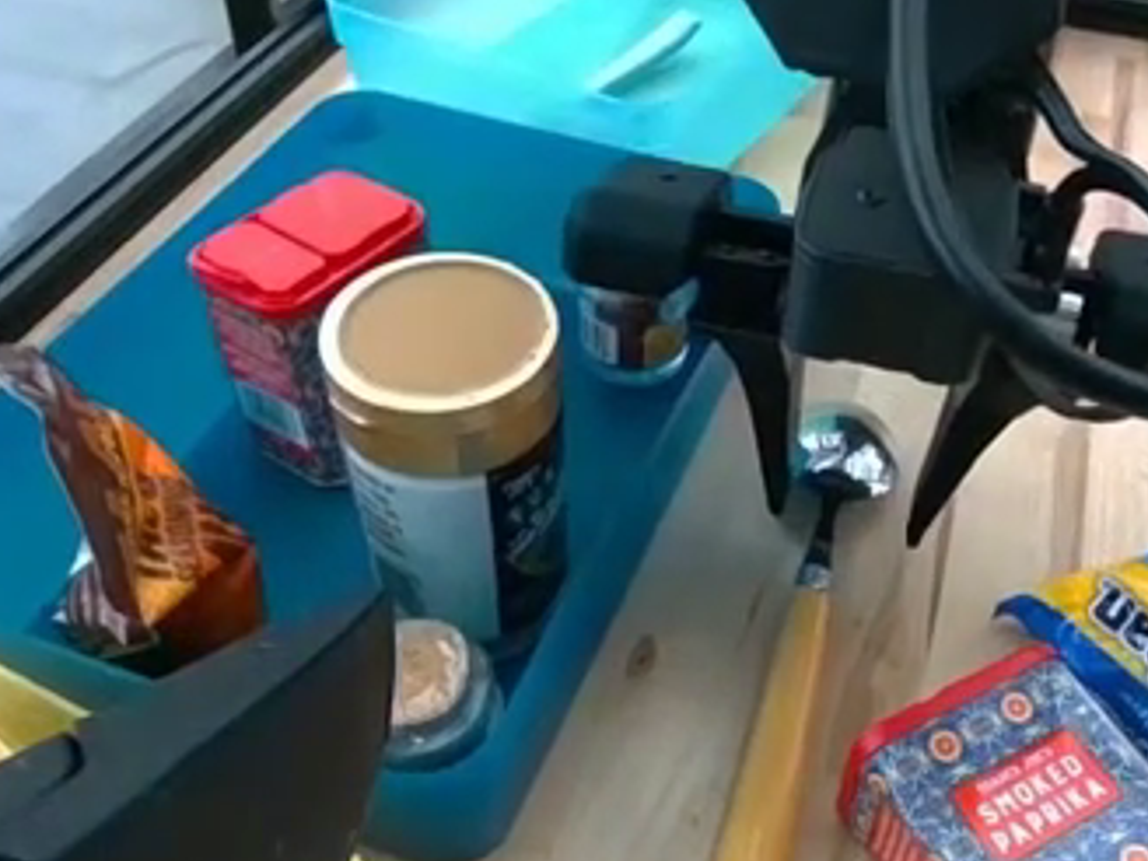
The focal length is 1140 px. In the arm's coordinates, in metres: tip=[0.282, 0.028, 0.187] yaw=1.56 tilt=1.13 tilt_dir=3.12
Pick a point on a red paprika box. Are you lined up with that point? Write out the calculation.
Red paprika box: pixel (1037, 827)
Where the gripper would land if it went straight down: below the image
Offset right in the image ≈ 0.075 m
Offset up in the image ≈ 0.060 m
Image right, in the arm's axes = (cos(yaw), sin(yaw)) = (cos(1.56), sin(1.56)) = (0.011, 1.000)
Image up, in the arm's axes = (-sin(yaw), cos(yaw)) = (-1.000, 0.011)
Move = offset right × image right + offset up × image up = 0.075 × (0.011, 1.000) + 0.060 × (-1.000, 0.011) = (-0.059, 0.076) m
Goal = tip + move = (0.282, 0.028) + (-0.059, 0.076) = (0.223, 0.104) m
Length of the move = √((-0.059)² + 0.076²) = 0.096 m
Lined up (within 0.02 m)? 0.096 ≥ 0.02, so no
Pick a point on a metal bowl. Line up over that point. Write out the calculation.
Metal bowl: pixel (841, 453)
Where the gripper would land if it went straight down: below the image
Offset right in the image ≈ 0.048 m
Offset up in the image ≈ 0.218 m
Image right, in the arm's axes = (cos(yaw), sin(yaw)) = (cos(1.56), sin(1.56)) = (0.011, 1.000)
Image up, in the arm's axes = (-sin(yaw), cos(yaw)) = (-1.000, 0.011)
Move = offset right × image right + offset up × image up = 0.048 × (0.011, 1.000) + 0.218 × (-1.000, 0.011) = (-0.217, 0.050) m
Goal = tip + move = (0.282, 0.028) + (-0.217, 0.050) = (0.065, 0.078) m
Length of the move = √((-0.217)² + 0.050²) = 0.223 m
Lined up to begin with (within 0.02 m)? 0.223 ≥ 0.02, so no
